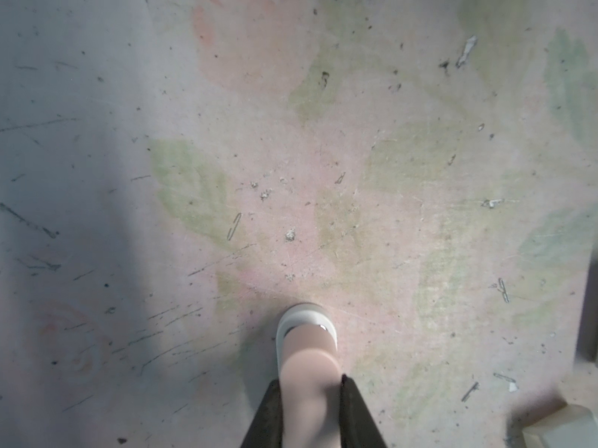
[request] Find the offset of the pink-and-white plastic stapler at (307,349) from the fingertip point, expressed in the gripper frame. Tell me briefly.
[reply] Estimate: 0.0 cm to the left, 1.9 cm up and 0.0 cm back.
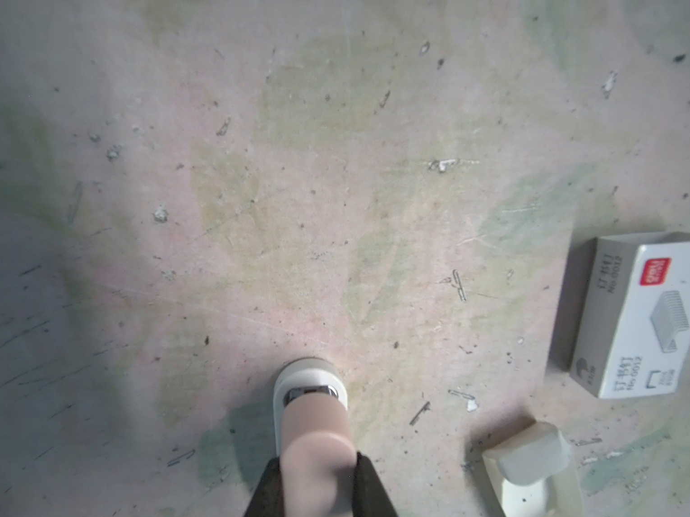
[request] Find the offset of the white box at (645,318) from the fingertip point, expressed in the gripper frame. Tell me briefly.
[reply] Estimate: 11.4 cm to the right, 3.4 cm up and 2.7 cm forward.
